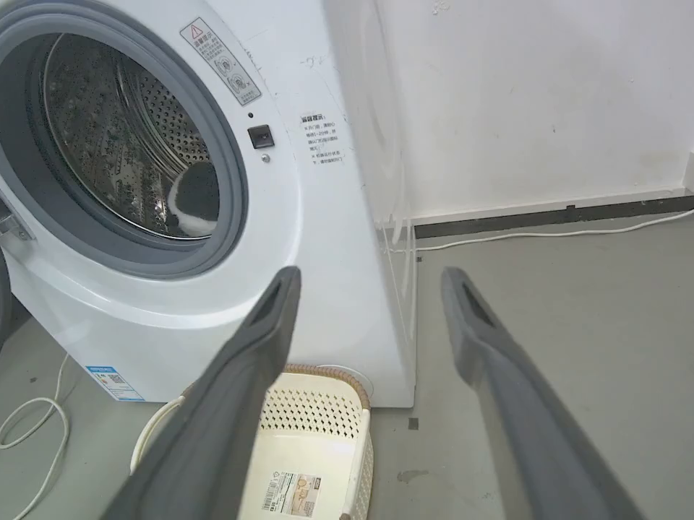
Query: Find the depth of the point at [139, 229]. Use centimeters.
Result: 58.2 cm.
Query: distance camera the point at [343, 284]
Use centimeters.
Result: 42.8 cm.
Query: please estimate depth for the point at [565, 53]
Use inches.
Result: 26.7 in.
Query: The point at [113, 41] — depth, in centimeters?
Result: 32.6 cm.
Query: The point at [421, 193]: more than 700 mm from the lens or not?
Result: Yes.
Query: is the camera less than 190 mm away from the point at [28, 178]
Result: No.
